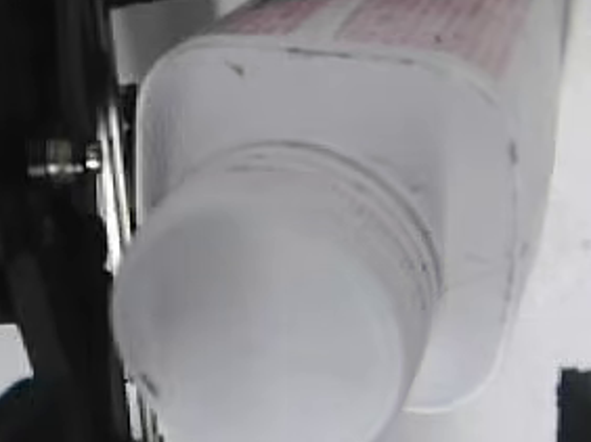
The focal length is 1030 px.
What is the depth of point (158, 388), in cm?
12.8
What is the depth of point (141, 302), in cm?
12.5
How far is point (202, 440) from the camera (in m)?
0.129
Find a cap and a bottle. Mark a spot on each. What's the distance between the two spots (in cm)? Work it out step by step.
Cap: at (267, 325), depth ≈ 12.0 cm
Bottle: at (455, 128), depth ≈ 13.3 cm
Offset across the image ≈ 3.4 cm
Depth offset = 13.3 - 12.0 = 1.3 cm
Total distance = √(offset across the image² + depth offset²) = √(3.4² + 1.3²) = 3.6 cm
